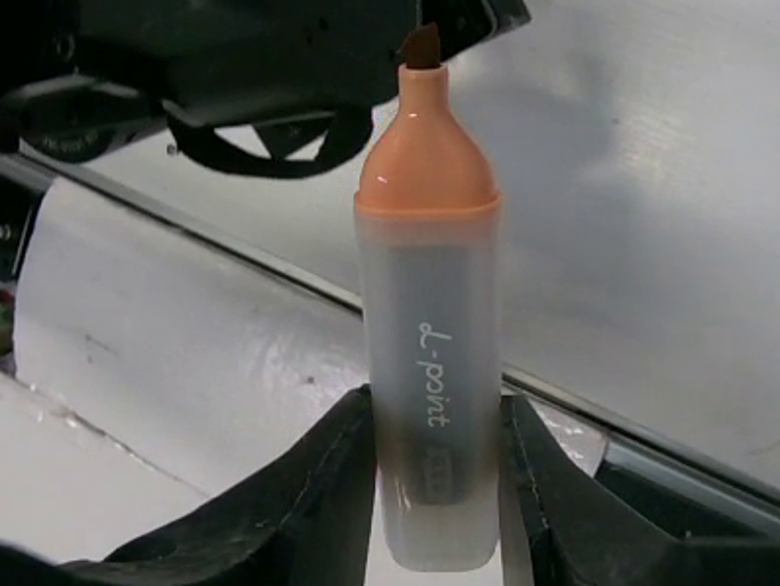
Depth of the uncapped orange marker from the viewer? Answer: roughly 5 inches
